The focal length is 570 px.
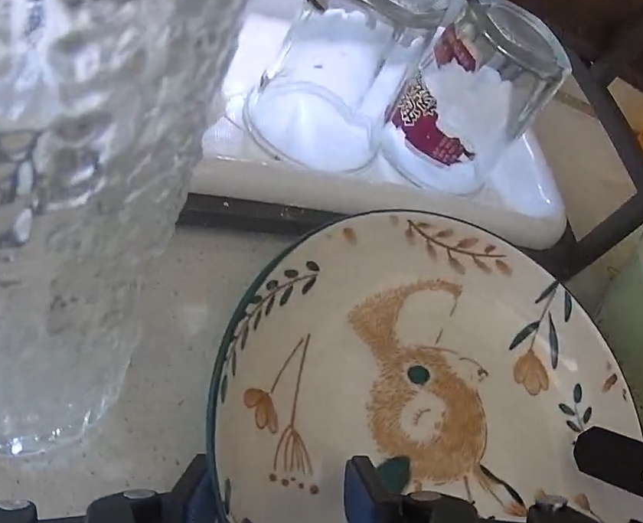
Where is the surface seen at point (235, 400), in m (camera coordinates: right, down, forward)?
(-0.025, 0.040, 0.164)

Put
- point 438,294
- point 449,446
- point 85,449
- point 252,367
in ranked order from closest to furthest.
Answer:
1. point 85,449
2. point 252,367
3. point 449,446
4. point 438,294

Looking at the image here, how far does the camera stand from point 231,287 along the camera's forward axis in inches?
8.02

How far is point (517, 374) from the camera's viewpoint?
225 millimetres

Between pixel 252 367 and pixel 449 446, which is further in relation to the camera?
pixel 449 446

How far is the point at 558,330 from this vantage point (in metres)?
0.23

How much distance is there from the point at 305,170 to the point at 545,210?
0.13m

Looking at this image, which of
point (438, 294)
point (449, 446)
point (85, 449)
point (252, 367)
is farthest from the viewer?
point (438, 294)

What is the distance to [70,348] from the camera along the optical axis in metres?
0.10

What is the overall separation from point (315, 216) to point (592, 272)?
0.541 feet

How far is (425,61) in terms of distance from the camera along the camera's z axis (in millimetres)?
233

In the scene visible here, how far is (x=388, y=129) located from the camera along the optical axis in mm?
254

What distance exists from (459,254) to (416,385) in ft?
0.18

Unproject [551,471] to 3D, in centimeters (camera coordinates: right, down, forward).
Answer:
(9.5, 8.2, 21.0)

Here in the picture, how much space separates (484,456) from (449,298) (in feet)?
0.21

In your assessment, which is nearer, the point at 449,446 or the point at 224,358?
the point at 224,358

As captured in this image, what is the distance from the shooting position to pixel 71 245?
0.255 ft

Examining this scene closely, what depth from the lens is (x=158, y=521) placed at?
0.302ft

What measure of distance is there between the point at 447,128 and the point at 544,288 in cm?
8.1

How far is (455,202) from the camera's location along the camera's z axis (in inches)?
9.63

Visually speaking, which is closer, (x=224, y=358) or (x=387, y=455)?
(x=224, y=358)

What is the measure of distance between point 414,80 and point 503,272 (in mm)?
90

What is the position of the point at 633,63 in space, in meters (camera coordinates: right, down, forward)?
(0.167, -0.111, 0.263)
